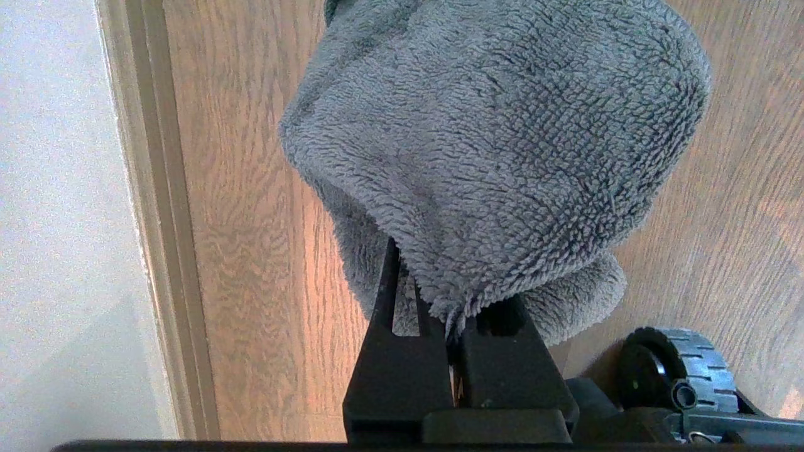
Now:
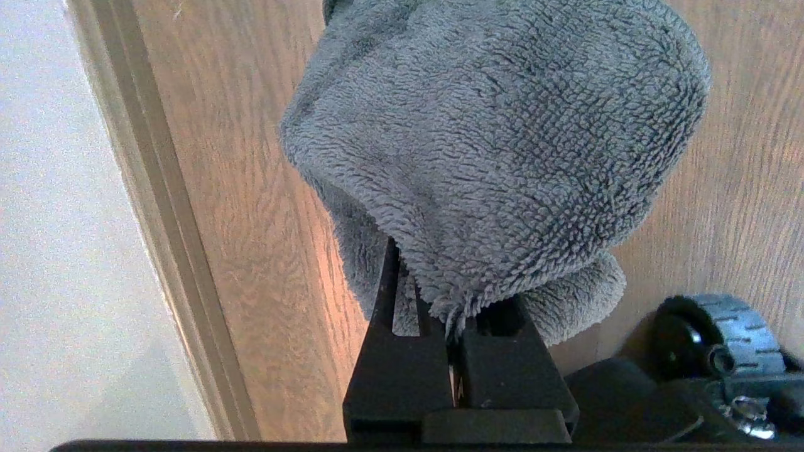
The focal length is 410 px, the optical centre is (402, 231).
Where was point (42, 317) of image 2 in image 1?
[11, 255]
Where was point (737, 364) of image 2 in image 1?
[697, 400]
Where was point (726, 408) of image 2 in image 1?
[681, 440]
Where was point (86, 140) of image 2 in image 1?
[86, 79]
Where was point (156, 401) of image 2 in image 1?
[116, 358]
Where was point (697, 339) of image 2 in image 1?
[661, 371]
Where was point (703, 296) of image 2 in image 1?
[672, 331]
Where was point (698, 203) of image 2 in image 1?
[682, 241]
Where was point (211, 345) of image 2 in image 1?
[181, 310]
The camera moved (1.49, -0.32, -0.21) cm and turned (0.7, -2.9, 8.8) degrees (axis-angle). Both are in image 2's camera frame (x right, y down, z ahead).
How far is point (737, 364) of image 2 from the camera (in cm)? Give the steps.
Match in image 1: (697, 400)
Lens distortion: small
Corrected for the turn = (697, 400) rotated by (-0.7, 2.9, -8.8) degrees = (755, 362)
Disparity in x = 755 - 737 = 18 px
Pixels from centre = 755 - 402 = 353 px
Depth = (focal length · move right - pixels from centre · move ahead) / disparity = (410 · 1.49 - 353 · (-0.21)) / 18 = (610.9 - (-74.13)) / 18 = 685.03 / 18 = 38.1 cm
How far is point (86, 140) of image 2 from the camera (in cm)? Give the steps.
Match in image 1: (86, 79)
Lens distortion: small
Corrected for the turn = (86, 79) rotated by (-0.7, 2.9, -8.8) degrees = (101, 137)
Disparity in x = 101 - 86 = 15 px
Pixels from centre = 101 - 402 = -301 px
Depth = (focal length · move right - pixels from centre · move ahead) / disparity = (410 · 1.49 - (-301) · (-0.21)) / 15 = (610.9 - 63.21) / 15 = 547.69 / 15 = 36.5 cm
